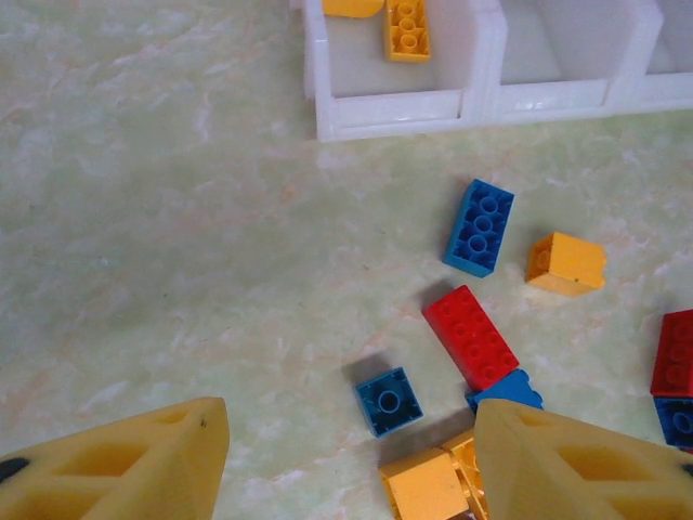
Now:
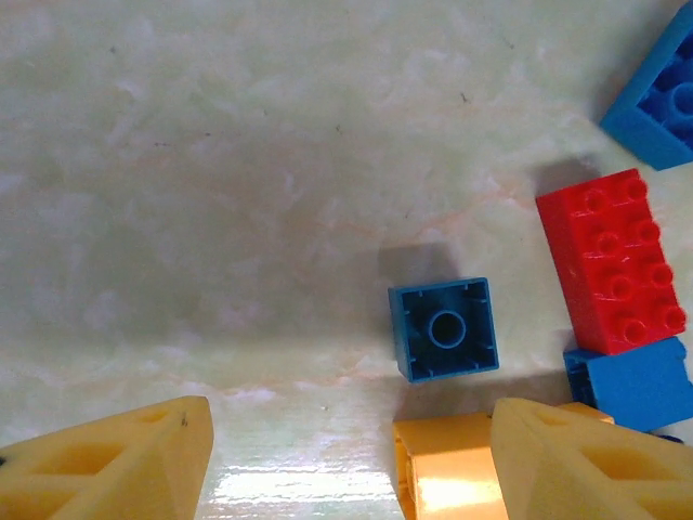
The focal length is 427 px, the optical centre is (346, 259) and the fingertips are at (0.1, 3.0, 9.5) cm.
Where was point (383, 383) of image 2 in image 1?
[365, 445]
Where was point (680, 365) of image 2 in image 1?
[524, 384]
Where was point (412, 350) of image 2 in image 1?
[373, 419]
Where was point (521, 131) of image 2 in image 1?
[402, 277]
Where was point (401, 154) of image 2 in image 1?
[339, 309]
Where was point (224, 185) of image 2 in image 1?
[244, 354]
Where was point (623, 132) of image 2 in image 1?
[455, 264]
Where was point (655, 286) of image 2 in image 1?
[492, 345]
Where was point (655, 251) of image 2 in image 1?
[488, 326]
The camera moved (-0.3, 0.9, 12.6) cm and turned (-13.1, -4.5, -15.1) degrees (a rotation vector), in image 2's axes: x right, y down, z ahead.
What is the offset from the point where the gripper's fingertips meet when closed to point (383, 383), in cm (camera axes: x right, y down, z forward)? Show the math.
Same point in image 1: (365, 445)
Lens distortion: small
With the camera's turn undone = (365, 445) rotated by (13.1, 4.5, 15.1) degrees = (362, 342)
Shift in y = 342 - 383 = -41 px
Pixels from centre = 342 - 259 = 83 px
Depth = (focal length · move down - pixels from centre · move ahead) / shift = (427 · 0.9 - 83 · 12.6) / (-41) = (384.3 - 1045.8) / (-41) = -661.5 / (-41) = 16.1 cm
Right of the camera = (x - centre x) · depth / focal length = (383 - 346) · 16.1 / 427 = 1.4 cm
Down from the camera = (y - centre y) · depth / focal length = (383 - 259) · 16.1 / 427 = 4.7 cm
From the fingertips = (right, down, depth) - fingertips = (1.4, 4.7, 16.1) - (0.1, 3.0, 9.5) = (1.3, 1.7, 6.6) cm
Would closing now pinch that exact spot? no
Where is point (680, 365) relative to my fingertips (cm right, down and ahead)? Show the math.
Same point in image 1: (524, 384)
Lens distortion: small
With the camera's turn undone = (524, 384) rotated by (13.1, 4.5, 15.1) degrees = (528, 331)
Shift in x = 528 - 680 = -152 px
Pixels from centre = 528 - 346 = 182 px
Depth = (focal length · move right - pixels from centre · move ahead) / shift = (427 · (-0.3) - 182 · 12.6) / (-152) = (-128.1 - 2293.2) / (-152) = -2421.3 / (-152) = 15.9 cm
Right of the camera ≈ 12.6 cm
Down from the camera ≈ 4.0 cm
From the fingertips = (right, down, depth) - fingertips = (12.6, 4.0, 15.9) - (0.1, 3.0, 9.5) = (12.5, 1.0, 6.4) cm
Would closing now pinch that exact spot? no
